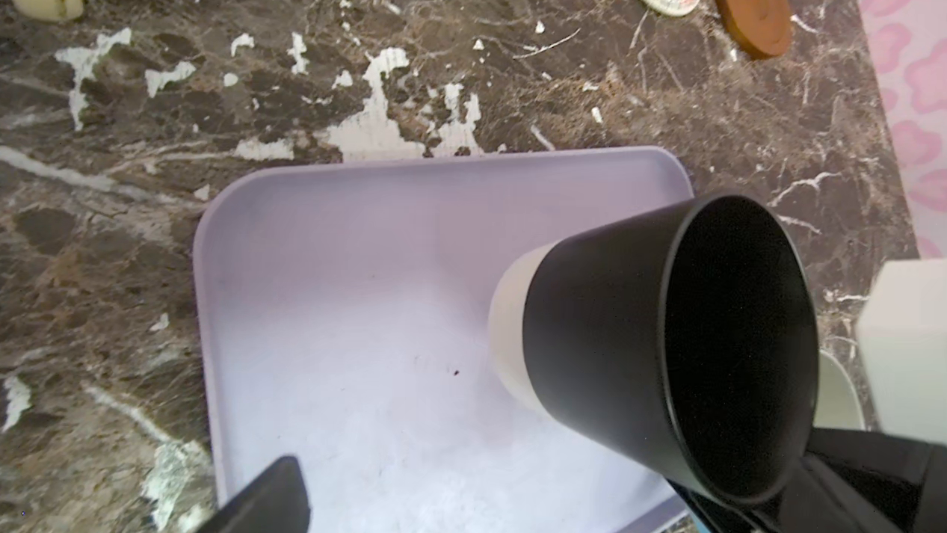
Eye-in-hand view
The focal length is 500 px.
Input: Is the tray at pixel (340, 249) on the left or right of the gripper as seen in the photo? Format: JSON
Output: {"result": "left"}
Input: If the jaws kept going straight ahead, would they pass within 5 cm of the black cup at pixel (658, 342)? Format: JSON
Output: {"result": true}
Input: How far past the fingertips, in the pointing direction, is the tray at pixel (340, 249), in cm? Round it. Format: JSON
Output: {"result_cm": 15}
